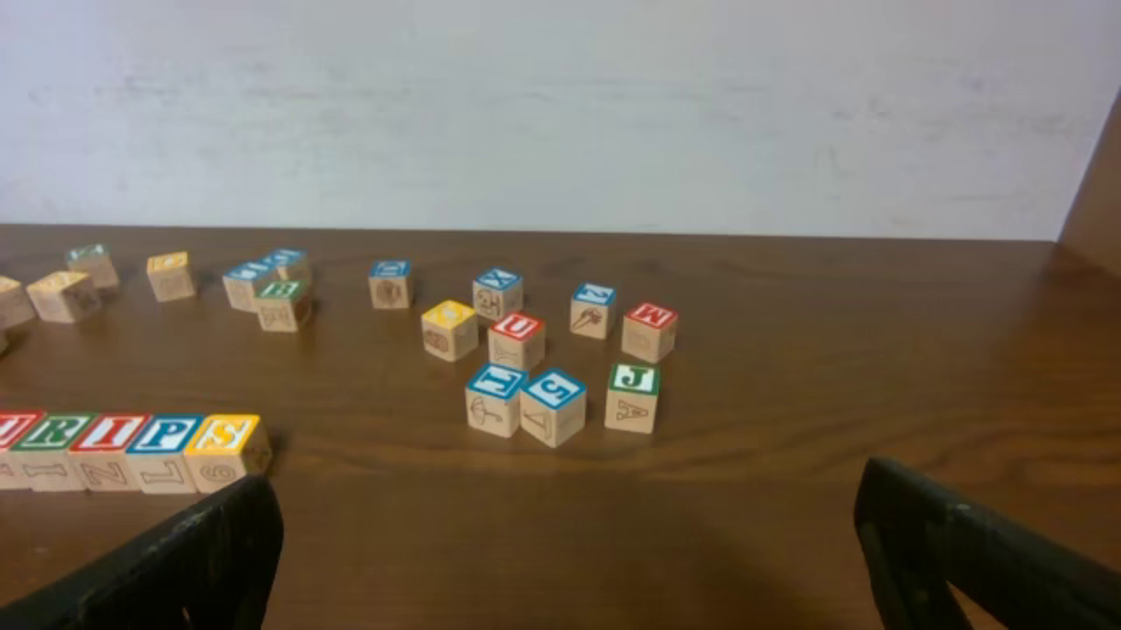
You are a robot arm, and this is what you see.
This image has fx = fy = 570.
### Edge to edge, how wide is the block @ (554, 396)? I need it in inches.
1.5in.

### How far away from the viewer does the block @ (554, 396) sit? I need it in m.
0.337m.

